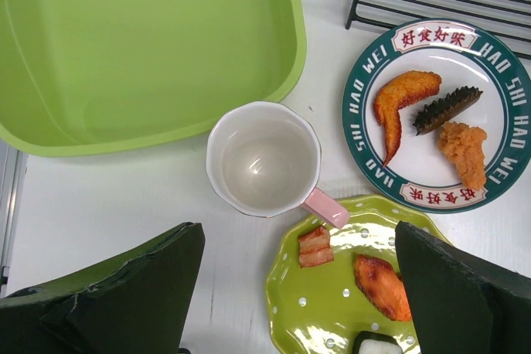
Query: How far do I need to slide sideways to line up with the pink handle at [320, 204] in meters?
Result: Right by 0.015 m.
Query: How far do I need to slide sideways to line up with the lime-green tub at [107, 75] in meters?
Result: Left by 0.210 m.
Query: How far do I need to slide sideways to line up with the pink cup in meters?
Result: Left by 0.036 m.
Query: how far in front of the tool tip is the pink handle at [320, 204], along the approach
Use meters.
Result: Approx. 0.070 m.
Query: Tell me the distance between the camera and the lime-green tub. Use meters.
Result: Approx. 0.360 m.
